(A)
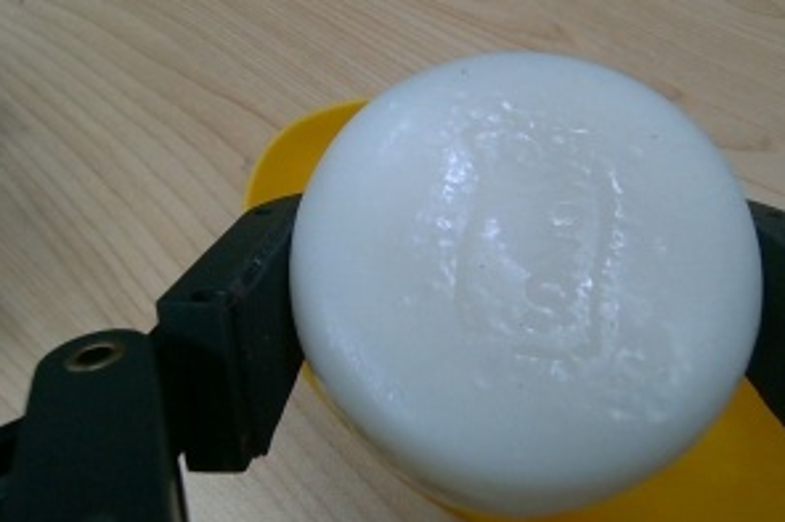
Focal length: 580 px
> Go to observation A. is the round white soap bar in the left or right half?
right
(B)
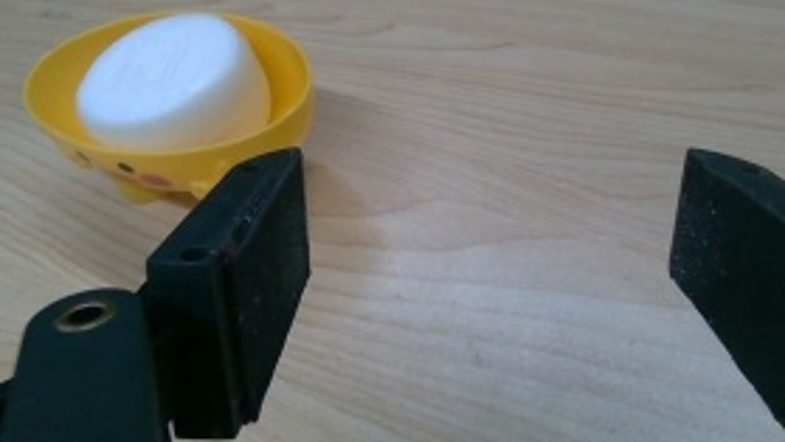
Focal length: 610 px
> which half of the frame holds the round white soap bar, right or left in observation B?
left
